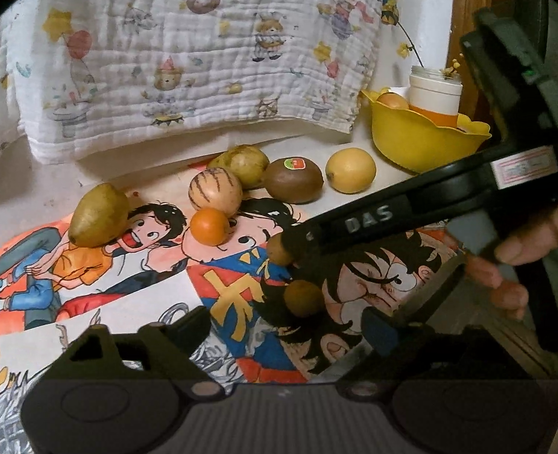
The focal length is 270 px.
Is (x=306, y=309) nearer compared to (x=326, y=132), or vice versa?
(x=306, y=309)

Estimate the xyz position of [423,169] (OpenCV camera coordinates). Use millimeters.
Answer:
(211, -87, 350)

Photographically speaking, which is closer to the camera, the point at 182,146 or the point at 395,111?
the point at 182,146

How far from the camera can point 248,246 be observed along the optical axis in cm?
24.4

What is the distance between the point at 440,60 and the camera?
15.24 inches

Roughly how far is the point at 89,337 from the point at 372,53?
449 millimetres

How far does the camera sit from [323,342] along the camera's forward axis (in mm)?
171

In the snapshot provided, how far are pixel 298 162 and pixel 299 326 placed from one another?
0.165 m

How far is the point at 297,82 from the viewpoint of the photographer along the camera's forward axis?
0.307 meters

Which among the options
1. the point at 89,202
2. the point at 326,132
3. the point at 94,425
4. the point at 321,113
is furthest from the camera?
the point at 326,132

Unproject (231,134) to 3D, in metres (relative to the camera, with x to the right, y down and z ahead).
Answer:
(-0.059, -0.115, 0.318)

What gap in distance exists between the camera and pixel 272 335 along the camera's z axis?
0.173 metres

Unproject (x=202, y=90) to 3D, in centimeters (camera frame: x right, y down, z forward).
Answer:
(-8.1, -14.6, 25.6)

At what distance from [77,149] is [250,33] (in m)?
0.213

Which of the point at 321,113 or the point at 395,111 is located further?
the point at 321,113

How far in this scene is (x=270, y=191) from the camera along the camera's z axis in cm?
28.3

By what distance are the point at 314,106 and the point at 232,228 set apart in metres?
0.203

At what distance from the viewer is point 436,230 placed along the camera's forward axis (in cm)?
26.6

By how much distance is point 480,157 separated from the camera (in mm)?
85

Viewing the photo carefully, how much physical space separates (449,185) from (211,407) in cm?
11.1

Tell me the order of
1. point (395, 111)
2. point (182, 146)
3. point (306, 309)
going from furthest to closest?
point (395, 111) > point (182, 146) > point (306, 309)

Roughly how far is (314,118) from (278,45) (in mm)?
117

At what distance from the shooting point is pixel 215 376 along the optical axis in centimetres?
14.7
